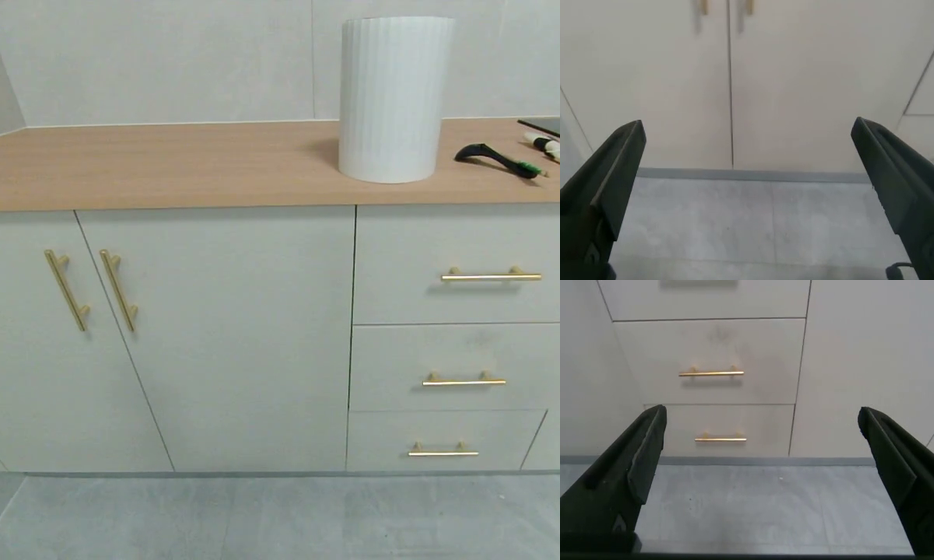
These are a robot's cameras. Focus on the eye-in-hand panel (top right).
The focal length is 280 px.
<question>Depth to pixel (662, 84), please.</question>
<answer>About 0.603 metres</answer>
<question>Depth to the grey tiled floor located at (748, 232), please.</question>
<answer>About 0.760 metres</answer>
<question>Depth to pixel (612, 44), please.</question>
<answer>About 0.539 metres</answer>
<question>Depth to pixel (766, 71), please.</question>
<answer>About 0.590 metres</answer>
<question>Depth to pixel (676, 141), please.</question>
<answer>About 0.718 metres</answer>
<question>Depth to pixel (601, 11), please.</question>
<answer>About 0.496 metres</answer>
